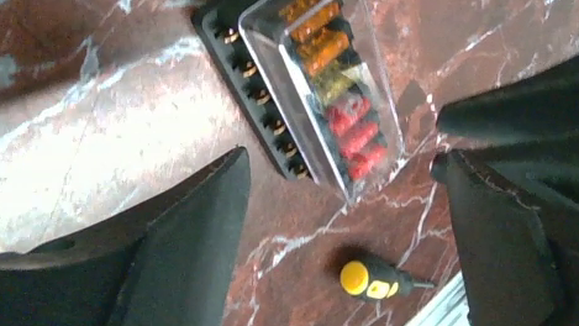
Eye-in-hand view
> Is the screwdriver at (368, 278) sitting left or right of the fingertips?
Right
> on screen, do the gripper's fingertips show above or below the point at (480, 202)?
Above
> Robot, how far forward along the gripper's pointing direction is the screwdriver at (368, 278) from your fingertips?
0.6 in
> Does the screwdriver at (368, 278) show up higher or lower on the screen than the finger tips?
Lower
